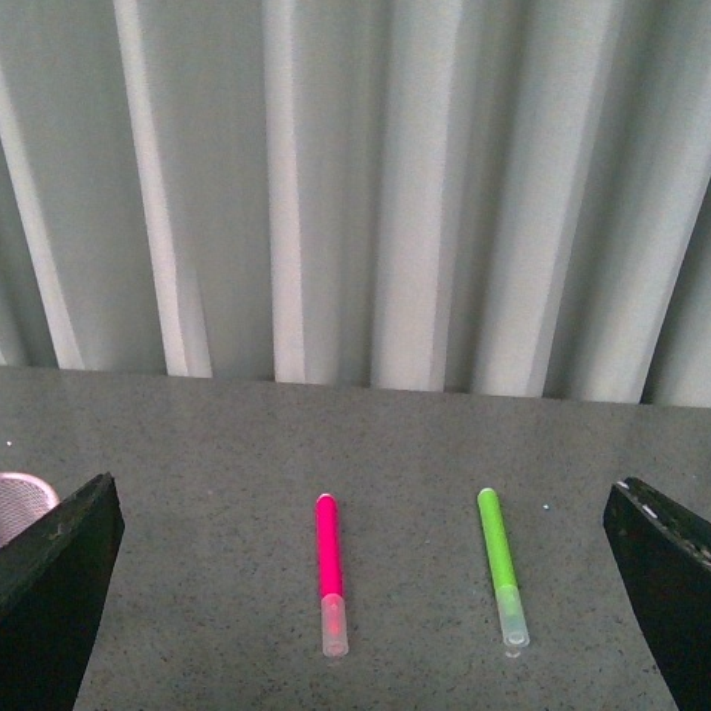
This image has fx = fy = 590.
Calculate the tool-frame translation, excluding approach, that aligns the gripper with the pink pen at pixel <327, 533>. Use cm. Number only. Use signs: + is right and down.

(0.9, 26.0)

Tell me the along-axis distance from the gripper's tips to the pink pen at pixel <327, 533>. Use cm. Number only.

24.0

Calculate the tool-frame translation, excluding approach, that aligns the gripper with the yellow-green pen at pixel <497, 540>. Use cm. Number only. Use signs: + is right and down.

(13.1, 25.6)

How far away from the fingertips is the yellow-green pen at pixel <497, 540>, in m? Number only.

0.368

